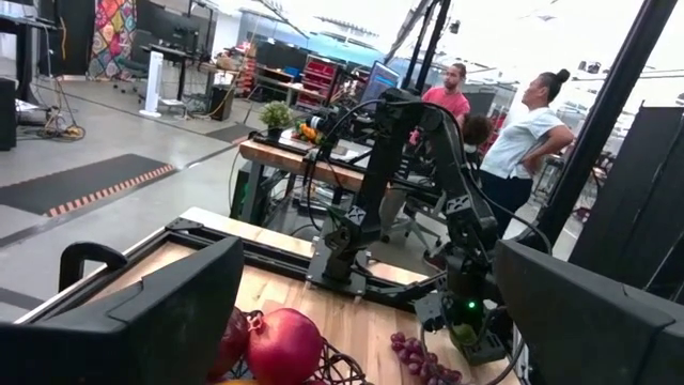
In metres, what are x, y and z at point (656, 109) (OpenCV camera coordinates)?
(2.381, -0.652, 2.607)

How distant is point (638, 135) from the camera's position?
270.6 cm

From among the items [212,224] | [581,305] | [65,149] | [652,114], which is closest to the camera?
[581,305]

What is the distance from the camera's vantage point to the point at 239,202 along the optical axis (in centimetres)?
215.8

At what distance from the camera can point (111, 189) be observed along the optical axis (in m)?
2.660

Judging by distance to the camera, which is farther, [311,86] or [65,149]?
[311,86]

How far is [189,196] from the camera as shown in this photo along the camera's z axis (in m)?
2.926

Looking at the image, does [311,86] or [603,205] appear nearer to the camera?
[603,205]

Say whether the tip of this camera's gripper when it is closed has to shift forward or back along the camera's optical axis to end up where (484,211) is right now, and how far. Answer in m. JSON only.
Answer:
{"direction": "forward", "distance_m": 0.442}

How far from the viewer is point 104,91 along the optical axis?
5315mm

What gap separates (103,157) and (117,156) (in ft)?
0.413

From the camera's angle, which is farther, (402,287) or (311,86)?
(311,86)

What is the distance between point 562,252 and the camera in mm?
3717

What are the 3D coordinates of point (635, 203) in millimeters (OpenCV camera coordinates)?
(2117, 62, 2487)

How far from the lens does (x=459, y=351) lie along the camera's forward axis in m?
0.632

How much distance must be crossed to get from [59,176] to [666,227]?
13.982 ft

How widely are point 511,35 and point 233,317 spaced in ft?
18.138

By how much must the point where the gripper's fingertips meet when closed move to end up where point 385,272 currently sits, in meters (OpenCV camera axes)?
(0.088, 0.164, 0.716)

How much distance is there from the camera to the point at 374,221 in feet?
2.259

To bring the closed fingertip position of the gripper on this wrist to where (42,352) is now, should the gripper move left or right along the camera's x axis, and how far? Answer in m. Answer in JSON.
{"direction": "left", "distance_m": 0.047}

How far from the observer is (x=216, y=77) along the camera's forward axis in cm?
551.9

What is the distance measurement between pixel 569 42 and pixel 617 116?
486.4cm

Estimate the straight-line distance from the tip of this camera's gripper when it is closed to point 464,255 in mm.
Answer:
495

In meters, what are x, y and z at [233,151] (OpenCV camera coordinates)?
(-1.418, -0.563, 4.433)

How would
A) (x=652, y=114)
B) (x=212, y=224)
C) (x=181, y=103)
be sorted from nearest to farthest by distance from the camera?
(x=212, y=224) < (x=652, y=114) < (x=181, y=103)

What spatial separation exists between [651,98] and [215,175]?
14.837ft

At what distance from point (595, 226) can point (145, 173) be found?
3.911m
